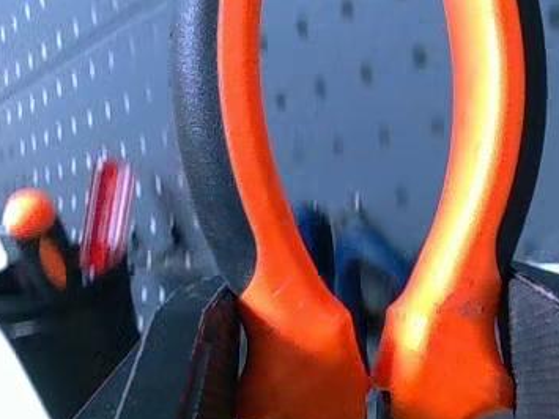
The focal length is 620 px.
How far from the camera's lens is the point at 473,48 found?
0.089 meters

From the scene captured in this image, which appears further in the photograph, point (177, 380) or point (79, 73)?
point (79, 73)

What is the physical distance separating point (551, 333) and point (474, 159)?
0.026 meters

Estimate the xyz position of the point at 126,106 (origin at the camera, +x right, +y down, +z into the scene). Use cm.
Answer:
(-9.6, -6.4, 39.9)

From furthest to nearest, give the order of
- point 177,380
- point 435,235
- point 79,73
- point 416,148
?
point 79,73
point 416,148
point 435,235
point 177,380

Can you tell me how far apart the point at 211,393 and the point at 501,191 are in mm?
48

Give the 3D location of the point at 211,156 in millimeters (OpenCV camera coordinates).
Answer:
(-9, -7, 83)

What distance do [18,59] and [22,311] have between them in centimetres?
22.6

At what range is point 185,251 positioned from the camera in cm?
38.6

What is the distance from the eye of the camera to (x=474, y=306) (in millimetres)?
86

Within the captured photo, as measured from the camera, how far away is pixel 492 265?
86 mm

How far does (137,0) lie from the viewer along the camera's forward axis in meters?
0.354

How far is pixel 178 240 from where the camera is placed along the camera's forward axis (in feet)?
1.274

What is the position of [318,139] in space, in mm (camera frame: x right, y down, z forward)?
(19, -33, 294)

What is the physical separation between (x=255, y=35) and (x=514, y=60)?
0.119 feet

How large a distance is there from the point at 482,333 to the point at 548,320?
0.011 meters

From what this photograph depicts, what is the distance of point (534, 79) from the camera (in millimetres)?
87

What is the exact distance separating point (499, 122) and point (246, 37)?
0.037m

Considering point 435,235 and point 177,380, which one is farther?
point 435,235

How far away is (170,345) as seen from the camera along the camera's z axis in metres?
0.075

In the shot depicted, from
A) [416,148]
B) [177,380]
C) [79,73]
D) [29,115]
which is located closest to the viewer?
[177,380]

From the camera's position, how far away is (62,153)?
478mm

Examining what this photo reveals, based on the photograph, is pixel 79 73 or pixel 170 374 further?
pixel 79 73
